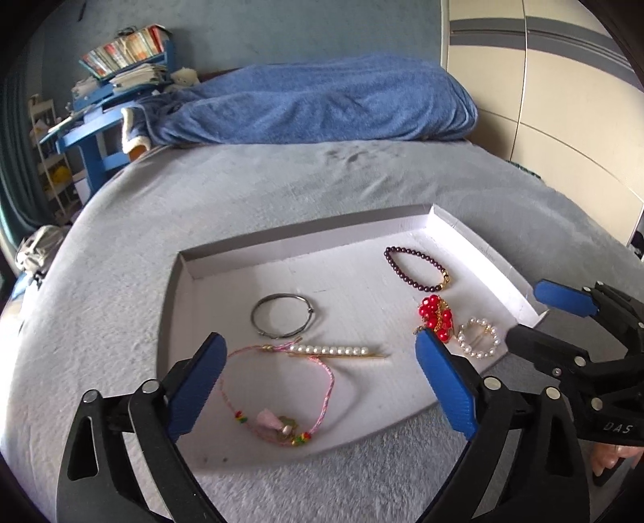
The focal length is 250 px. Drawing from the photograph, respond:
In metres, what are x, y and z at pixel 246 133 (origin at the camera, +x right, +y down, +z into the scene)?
(-0.253, -0.446, 0.725)

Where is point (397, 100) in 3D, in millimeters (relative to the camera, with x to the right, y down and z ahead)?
(277, -610, 737)

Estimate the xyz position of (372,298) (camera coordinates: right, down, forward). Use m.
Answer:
(0.044, 0.028, 0.211)

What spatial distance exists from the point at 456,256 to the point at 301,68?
3.419ft

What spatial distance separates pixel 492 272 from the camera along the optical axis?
209 mm

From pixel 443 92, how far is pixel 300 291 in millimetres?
969

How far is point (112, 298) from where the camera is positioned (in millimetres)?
200

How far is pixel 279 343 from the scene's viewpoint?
177 mm

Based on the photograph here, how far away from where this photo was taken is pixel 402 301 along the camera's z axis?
0.678ft

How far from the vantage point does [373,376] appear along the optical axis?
15.6 centimetres

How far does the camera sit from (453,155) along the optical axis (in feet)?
2.130

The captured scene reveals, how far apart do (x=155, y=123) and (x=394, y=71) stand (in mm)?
943

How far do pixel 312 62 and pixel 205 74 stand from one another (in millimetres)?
729

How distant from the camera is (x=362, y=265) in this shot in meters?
0.243

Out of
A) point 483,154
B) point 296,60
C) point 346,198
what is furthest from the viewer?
point 296,60

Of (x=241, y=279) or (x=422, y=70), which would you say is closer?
(x=241, y=279)

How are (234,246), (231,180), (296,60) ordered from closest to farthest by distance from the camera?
1. (234,246)
2. (231,180)
3. (296,60)

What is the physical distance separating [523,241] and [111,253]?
0.612 metres

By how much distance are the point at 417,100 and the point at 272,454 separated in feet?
3.312

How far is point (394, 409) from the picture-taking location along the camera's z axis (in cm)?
13.6

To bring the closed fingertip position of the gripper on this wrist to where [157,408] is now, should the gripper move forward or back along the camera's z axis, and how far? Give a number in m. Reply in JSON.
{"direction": "back", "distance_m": 0.074}

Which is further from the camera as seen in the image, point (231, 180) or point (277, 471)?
point (231, 180)

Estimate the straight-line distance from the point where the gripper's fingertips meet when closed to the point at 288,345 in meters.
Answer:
0.053

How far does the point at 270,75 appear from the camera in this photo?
31.76 inches

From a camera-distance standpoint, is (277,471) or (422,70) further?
(422,70)

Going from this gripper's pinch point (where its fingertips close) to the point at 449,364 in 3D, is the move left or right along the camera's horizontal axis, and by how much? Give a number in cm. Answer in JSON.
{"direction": "right", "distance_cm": 4.8}

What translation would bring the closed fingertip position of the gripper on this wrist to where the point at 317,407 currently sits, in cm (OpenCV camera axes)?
(-0.3, 5.5, 0.9)
